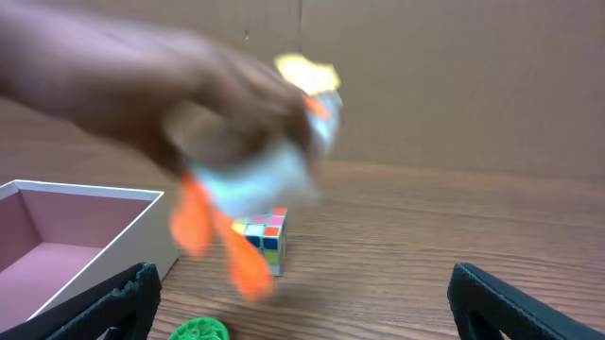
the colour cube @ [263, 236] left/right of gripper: left
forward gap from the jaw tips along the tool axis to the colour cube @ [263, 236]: 19.7 centimeters
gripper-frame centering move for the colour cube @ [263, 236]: 4.0 centimeters to the left / 13.2 centimeters down
